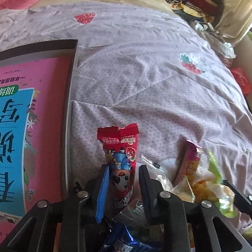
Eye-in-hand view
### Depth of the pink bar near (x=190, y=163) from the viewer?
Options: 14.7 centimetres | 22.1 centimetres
14.7 centimetres

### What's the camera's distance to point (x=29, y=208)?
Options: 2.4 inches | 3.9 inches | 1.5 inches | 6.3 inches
3.9 inches

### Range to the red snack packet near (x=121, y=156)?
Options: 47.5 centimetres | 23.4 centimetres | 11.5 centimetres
11.5 centimetres

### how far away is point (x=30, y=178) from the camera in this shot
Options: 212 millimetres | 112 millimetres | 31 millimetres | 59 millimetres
112 millimetres

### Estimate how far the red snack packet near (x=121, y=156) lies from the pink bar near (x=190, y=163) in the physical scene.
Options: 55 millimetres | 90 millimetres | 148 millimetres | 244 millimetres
90 millimetres

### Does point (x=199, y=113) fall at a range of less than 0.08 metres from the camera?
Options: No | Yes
No

